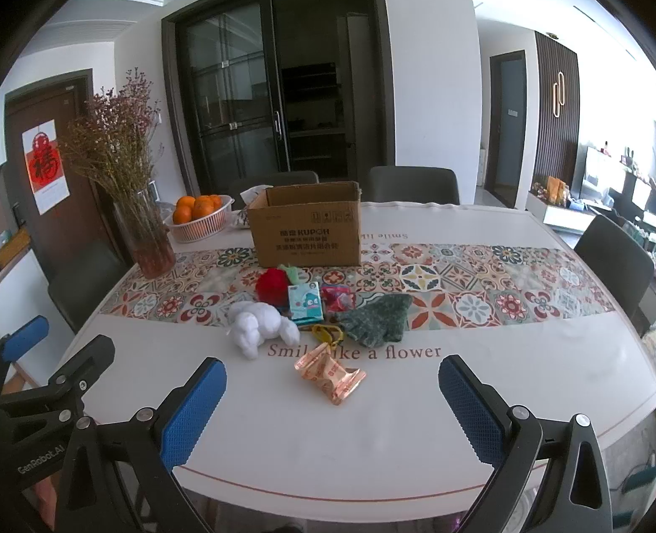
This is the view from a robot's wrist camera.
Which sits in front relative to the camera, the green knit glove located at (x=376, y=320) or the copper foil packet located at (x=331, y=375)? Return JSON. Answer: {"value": "copper foil packet"}
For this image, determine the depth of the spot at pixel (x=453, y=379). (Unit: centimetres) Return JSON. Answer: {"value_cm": 9.0}
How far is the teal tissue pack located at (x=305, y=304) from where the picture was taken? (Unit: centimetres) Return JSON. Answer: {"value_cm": 42.3}
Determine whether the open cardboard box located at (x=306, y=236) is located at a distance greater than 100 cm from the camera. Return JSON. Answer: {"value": false}
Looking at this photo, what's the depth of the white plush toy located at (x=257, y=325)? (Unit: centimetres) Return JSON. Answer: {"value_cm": 37.9}
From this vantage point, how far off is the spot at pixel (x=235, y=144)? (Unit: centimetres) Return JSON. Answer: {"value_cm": 167.8}
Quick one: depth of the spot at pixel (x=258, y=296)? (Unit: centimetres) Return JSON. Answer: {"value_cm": 46.9}
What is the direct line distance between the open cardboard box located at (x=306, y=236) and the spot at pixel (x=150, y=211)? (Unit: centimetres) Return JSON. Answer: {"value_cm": 43.8}
